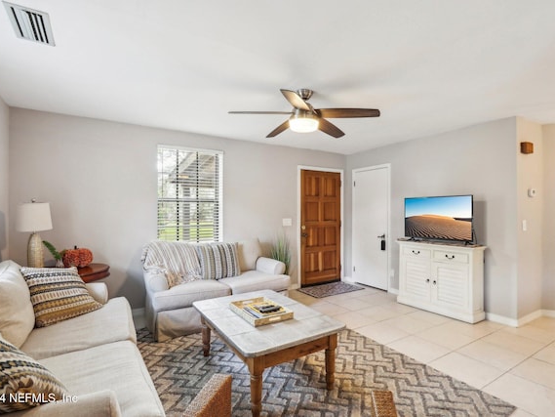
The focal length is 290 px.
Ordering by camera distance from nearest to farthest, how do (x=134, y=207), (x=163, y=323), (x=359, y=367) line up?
(x=359, y=367), (x=163, y=323), (x=134, y=207)

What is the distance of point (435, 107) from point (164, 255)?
11.5ft

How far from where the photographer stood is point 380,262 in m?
4.86

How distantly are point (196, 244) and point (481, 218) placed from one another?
3644mm

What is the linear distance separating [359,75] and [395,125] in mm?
1597

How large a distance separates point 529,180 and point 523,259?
95 cm

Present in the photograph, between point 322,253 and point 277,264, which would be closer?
point 277,264

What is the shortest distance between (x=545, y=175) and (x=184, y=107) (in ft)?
14.6

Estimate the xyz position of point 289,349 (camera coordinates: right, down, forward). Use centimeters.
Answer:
(8, 95, 197)

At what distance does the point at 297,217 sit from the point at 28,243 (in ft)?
11.5

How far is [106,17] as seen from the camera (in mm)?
1676

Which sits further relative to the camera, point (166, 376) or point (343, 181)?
point (343, 181)

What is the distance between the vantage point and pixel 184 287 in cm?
323

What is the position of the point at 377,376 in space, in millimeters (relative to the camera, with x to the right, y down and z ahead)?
(808, 1347, 2333)

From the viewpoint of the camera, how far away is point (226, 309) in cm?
255

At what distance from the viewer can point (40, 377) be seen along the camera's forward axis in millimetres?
1028

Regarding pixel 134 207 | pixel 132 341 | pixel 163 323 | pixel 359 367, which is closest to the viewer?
pixel 132 341

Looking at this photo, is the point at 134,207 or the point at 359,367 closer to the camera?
the point at 359,367

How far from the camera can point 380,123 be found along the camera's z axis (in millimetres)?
3609

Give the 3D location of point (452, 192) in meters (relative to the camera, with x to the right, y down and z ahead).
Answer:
(2.35, -0.21, 3.89)

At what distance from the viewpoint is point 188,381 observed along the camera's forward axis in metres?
2.28

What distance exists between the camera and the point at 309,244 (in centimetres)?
520

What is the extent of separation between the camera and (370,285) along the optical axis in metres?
5.06
